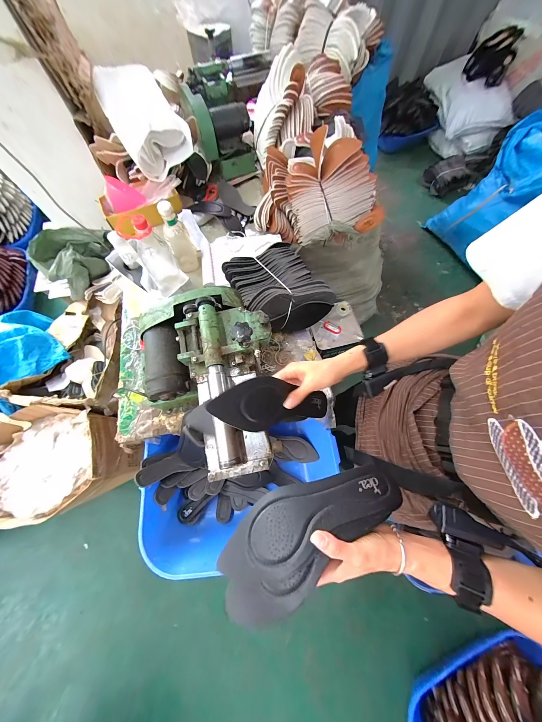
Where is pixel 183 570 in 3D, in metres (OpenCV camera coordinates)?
(-0.232, 0.555, 0.619)

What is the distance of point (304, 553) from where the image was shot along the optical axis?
0.265 meters

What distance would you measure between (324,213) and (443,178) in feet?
5.344

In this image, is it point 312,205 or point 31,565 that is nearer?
point 312,205

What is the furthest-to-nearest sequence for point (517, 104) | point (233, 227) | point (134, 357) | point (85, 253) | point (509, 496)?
point (517, 104)
point (85, 253)
point (233, 227)
point (134, 357)
point (509, 496)

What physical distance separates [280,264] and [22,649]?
185.0 centimetres

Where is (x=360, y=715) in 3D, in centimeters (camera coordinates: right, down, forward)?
(38.6, 153.3, 101.4)

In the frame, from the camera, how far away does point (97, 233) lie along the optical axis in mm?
1039

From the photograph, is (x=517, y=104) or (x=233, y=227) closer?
(x=233, y=227)

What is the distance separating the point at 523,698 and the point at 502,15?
333.6cm

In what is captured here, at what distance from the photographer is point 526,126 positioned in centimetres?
117.6

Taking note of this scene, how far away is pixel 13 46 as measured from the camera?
1.962 ft

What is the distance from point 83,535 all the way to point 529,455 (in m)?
1.636

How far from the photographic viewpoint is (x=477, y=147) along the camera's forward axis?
68.13 inches

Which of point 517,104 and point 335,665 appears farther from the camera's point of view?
point 517,104

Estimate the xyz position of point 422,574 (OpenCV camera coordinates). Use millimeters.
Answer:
(173, 244, 267)

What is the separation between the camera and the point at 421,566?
10.52 inches

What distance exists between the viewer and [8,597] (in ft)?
3.441

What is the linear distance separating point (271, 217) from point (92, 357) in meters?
1.080

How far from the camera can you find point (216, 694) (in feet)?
3.294

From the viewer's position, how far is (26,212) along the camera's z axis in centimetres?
160.7

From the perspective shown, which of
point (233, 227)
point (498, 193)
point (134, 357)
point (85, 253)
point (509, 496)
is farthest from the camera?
point (498, 193)

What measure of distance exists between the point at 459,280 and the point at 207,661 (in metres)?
2.457
